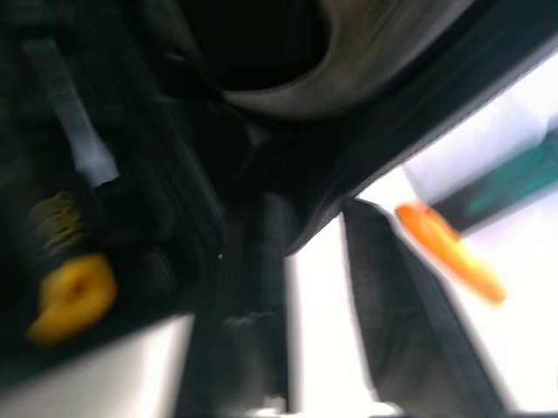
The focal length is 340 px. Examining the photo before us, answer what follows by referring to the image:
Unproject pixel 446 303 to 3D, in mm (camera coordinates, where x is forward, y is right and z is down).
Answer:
(61, 30, 17)

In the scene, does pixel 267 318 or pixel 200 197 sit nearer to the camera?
pixel 267 318

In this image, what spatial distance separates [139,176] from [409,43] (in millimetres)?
85

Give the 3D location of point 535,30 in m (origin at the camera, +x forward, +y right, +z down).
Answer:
(0.072, 0.054, -0.038)

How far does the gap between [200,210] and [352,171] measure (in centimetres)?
4.9

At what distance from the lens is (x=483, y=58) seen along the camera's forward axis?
0.079 metres

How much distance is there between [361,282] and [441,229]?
20.31 inches

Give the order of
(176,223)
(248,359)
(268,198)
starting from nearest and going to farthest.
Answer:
1. (248,359)
2. (268,198)
3. (176,223)

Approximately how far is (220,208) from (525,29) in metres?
0.087

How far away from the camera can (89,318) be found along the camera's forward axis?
9.0cm

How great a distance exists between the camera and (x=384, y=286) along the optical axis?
0.066 metres

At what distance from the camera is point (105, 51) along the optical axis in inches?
4.30

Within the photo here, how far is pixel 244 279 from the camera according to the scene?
2.40 inches

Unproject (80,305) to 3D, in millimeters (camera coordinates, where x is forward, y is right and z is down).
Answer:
(90, -53, 26)

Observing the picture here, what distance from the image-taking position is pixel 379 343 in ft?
0.223

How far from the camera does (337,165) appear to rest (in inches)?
3.35

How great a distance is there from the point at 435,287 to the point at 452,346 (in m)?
0.011

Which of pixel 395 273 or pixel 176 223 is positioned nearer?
pixel 395 273

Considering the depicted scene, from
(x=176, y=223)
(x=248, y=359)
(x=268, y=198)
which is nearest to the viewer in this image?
(x=248, y=359)

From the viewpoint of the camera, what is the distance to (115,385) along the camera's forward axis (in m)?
0.096

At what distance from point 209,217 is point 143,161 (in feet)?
0.090

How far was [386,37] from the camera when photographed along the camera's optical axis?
8.9cm

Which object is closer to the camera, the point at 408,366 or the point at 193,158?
the point at 408,366
